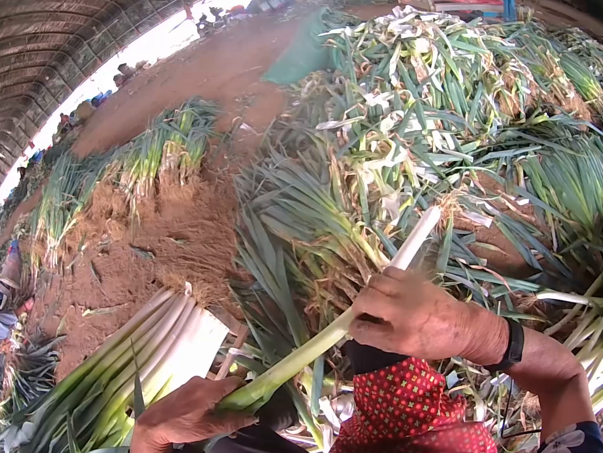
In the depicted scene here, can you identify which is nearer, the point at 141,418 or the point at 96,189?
the point at 141,418

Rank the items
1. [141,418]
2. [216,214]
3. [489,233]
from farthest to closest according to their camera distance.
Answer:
[216,214], [489,233], [141,418]

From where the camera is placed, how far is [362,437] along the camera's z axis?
0.369m

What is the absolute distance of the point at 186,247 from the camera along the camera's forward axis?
138.8 centimetres

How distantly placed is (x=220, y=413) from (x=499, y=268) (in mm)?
1144

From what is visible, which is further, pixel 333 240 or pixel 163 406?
pixel 333 240

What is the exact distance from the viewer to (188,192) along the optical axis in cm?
156.5

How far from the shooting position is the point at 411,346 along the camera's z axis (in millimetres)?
223

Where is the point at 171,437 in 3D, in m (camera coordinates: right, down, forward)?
(-0.139, 0.227, 0.207)

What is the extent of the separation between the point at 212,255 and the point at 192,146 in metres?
0.942

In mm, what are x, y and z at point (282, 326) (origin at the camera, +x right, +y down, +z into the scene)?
(-67, 353, 927)

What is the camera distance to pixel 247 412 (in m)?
0.259

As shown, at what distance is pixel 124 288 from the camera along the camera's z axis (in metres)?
1.404

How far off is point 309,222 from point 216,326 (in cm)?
51.6

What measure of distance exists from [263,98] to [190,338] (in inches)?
84.81

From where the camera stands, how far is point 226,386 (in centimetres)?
26.8

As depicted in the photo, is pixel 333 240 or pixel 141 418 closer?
pixel 141 418

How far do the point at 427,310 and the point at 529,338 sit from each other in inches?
6.28

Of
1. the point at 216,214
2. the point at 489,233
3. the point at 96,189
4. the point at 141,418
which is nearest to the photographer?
the point at 141,418

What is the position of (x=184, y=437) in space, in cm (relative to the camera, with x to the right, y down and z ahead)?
(-12.3, 22.3, 20.8)

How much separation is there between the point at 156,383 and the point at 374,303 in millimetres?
588

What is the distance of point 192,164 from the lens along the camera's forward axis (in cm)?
171.2

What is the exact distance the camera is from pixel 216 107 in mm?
2291
